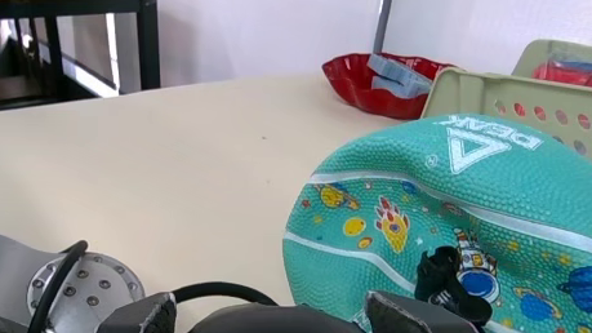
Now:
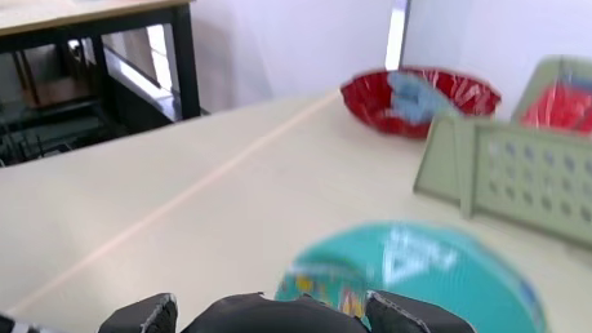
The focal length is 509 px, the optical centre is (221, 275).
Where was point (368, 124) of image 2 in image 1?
[351, 101]
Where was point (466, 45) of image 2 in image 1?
[444, 38]
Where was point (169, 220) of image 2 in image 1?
[140, 173]
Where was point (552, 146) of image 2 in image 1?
[566, 101]
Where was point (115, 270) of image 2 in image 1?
[76, 217]
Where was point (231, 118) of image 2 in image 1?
[205, 89]
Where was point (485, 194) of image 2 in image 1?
hidden
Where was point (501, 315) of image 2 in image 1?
out of view
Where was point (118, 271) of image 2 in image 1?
[79, 219]
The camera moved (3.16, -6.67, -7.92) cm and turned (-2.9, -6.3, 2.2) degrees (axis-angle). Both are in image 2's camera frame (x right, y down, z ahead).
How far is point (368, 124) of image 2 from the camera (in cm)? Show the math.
Match in image 1: (351, 101)
Lens distortion: small
Without the rotation = (351, 101) rotated by (2.9, 6.3, -2.2) degrees = (408, 59)
Shift in y = 59 - 124 = -65 px
Pixels from centre = 59 - 275 = -216 px
Depth = (focal length * move down - pixels from centre * move ahead) / shift = (509 * (-6.67) - (-216) * (-7.92)) / (-65) = (-3395.03 - 1710.72) / (-65) = -5105.75 / (-65) = 78.5 cm
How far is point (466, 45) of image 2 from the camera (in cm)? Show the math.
Match in image 1: (444, 38)
Lens distortion: small
Without the rotation = (444, 38) rotated by (2.9, 6.3, -2.2) degrees = (511, -19)
Shift in y = -19 - 45 = -64 px
Pixels from centre = -19 - 275 = -294 px
Depth = (focal length * move down - pixels from centre * move ahead) / shift = (509 * (-6.67) - (-294) * (-7.92)) / (-64) = (-3395.03 - 2328.48) / (-64) = -5723.51 / (-64) = 89.4 cm
